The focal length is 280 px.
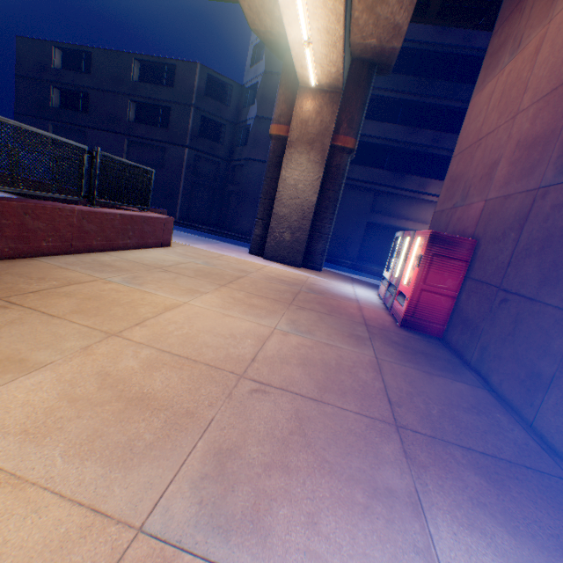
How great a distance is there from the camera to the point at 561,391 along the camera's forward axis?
9.28 feet

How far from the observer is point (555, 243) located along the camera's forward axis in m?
3.41

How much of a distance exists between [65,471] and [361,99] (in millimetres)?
11689

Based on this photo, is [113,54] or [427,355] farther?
[113,54]

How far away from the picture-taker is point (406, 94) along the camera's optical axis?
18875 millimetres

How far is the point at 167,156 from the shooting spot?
74.7 ft

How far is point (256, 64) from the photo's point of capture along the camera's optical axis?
22.7 m

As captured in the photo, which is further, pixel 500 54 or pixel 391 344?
pixel 500 54

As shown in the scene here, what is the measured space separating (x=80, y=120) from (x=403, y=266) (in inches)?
1153

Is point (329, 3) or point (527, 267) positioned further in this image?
point (329, 3)

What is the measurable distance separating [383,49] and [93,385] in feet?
34.3

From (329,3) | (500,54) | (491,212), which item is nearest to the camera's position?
(491,212)

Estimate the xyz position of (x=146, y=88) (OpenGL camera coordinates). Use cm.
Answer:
(-1066, 1524, -2222)

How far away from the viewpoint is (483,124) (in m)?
6.41

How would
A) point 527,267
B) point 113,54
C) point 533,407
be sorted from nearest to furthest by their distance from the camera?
1. point 533,407
2. point 527,267
3. point 113,54

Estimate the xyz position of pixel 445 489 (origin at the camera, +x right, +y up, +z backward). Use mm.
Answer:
(1168, -1481, -2004)

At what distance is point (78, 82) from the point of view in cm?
2322

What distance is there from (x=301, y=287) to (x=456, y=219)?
13.1ft

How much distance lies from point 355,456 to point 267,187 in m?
10.1

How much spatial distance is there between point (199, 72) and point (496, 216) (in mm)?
24239

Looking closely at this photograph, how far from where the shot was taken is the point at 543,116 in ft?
14.1

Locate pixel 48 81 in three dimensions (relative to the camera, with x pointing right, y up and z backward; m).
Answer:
(-19.62, 16.87, -23.73)

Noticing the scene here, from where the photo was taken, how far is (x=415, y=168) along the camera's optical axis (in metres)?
20.1
